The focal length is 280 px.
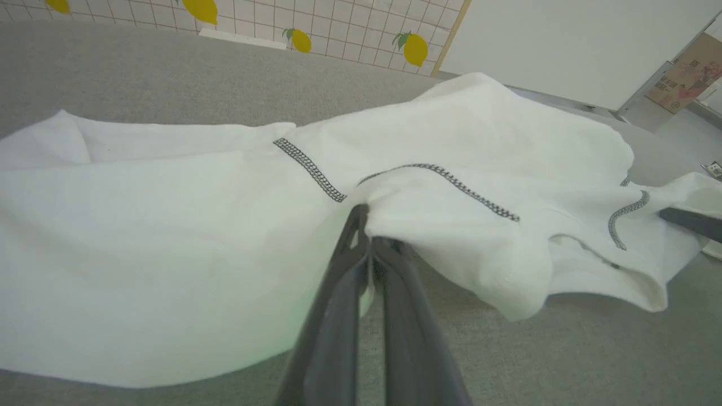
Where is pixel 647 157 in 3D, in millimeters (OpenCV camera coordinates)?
(437, -53, 399)

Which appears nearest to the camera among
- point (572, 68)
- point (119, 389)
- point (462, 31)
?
point (119, 389)

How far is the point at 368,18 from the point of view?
2.451ft

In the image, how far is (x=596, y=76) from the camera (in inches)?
46.49

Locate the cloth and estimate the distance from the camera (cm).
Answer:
(168,253), 13.6 cm

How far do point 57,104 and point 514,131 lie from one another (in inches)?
14.07

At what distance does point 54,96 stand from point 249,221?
196 millimetres

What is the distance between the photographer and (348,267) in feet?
0.256

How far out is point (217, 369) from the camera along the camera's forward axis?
12.4cm

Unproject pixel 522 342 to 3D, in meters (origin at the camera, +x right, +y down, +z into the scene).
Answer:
(0.100, 0.092, 0.165)

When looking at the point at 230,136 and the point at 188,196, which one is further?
the point at 230,136

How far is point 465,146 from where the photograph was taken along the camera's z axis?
22.3 centimetres

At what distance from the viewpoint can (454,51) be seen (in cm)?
102.5

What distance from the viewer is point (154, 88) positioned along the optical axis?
0.227m

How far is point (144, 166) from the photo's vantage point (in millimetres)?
155

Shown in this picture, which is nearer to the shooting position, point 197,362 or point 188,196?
point 197,362

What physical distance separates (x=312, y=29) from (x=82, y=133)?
71.4cm

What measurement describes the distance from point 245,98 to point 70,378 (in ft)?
0.696
